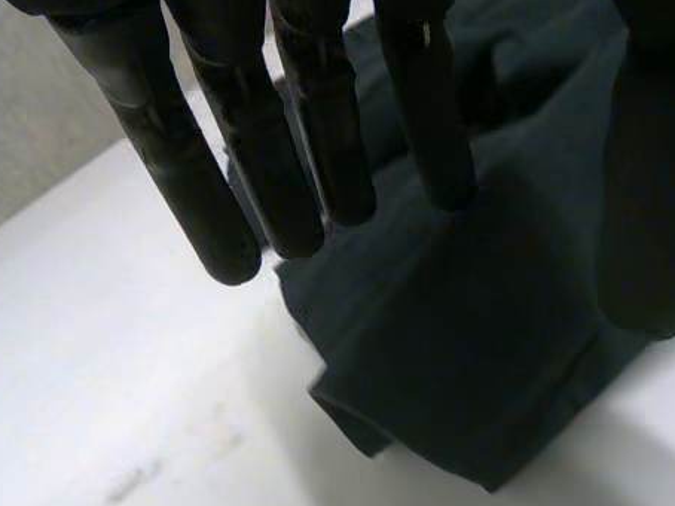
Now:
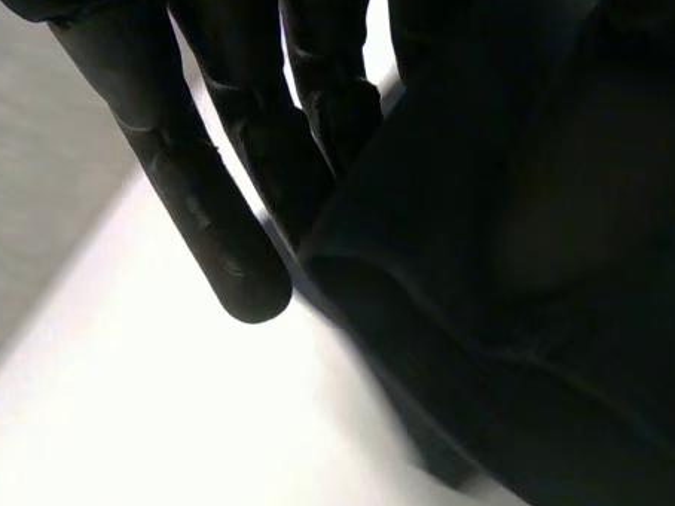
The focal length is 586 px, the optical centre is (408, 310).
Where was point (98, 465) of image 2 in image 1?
[77, 272]
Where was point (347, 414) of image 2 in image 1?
[269, 264]
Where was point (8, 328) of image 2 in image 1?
[64, 166]
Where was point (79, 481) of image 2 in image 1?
[58, 281]
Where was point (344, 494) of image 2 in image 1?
[235, 318]
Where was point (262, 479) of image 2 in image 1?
[185, 299]
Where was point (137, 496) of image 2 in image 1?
[92, 296]
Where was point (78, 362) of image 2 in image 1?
[102, 200]
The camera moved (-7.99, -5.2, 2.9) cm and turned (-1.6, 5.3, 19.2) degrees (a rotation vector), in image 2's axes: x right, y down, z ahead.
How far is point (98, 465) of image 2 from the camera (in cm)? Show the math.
In image 1: (77, 272)
Lens distortion: small
With the camera's turn undone = (77, 272) rotated by (1.6, -5.3, -19.2) degrees = (6, 380)
Disparity in x = 6 - 98 = -92 px
Pixels from centre = 6 - 408 = -402 px
Depth = (focal length * move right - pixels from centre * move ahead) / disparity = (586 * (-7.99) - (-402) * 2.9) / (-92) = (-4682.14 - (-1165.8)) / (-92) = -3516.34 / (-92) = 38.2 cm
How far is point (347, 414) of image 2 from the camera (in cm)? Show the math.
In image 1: (269, 264)
Lens distortion: small
With the camera's turn undone = (269, 264) rotated by (1.6, -5.3, -19.2) degrees = (201, 305)
Disparity in x = 201 - 347 = -146 px
Pixels from centre = 201 - 408 = -207 px
Depth = (focal length * move right - pixels from centre * move ahead) / disparity = (586 * (-7.99) - (-207) * 2.9) / (-146) = (-4682.14 - (-600.3)) / (-146) = -4081.84 / (-146) = 28.0 cm
